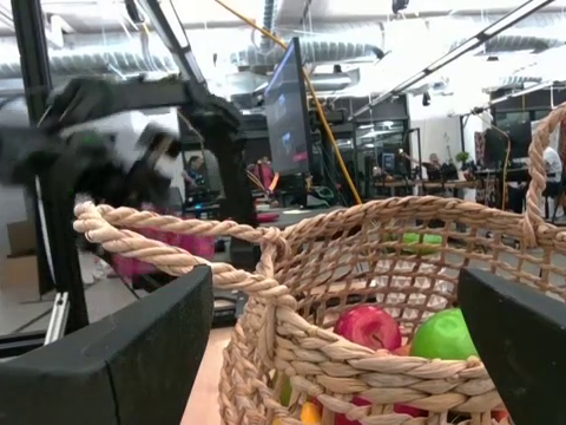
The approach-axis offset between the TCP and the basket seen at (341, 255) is 27.7 centimeters.
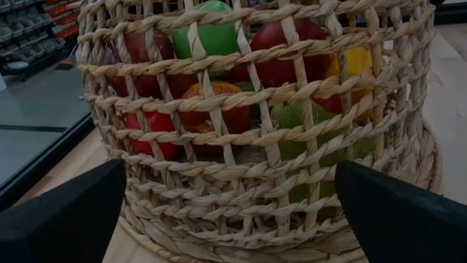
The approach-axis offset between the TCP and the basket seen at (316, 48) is 7.6 centimeters.
